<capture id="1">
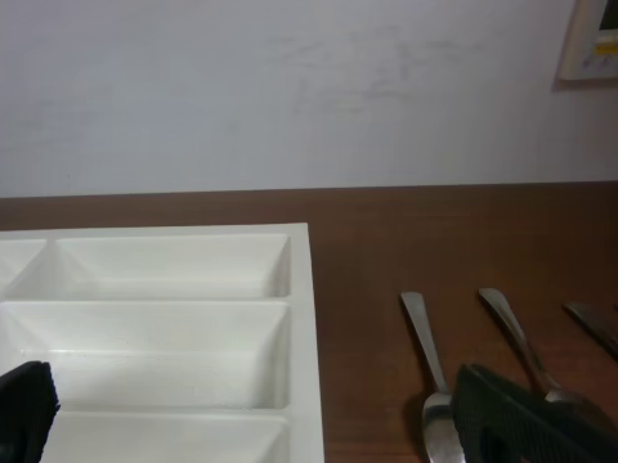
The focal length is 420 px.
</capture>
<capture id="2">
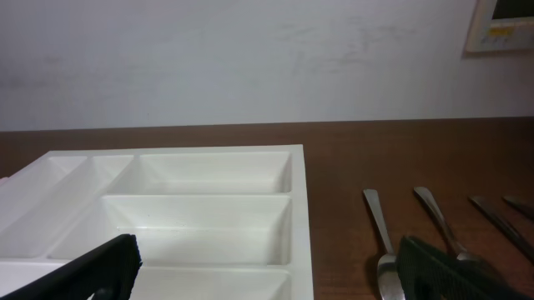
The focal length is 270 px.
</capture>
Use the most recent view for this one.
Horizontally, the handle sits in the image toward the right.
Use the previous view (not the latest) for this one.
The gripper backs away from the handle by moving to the left.
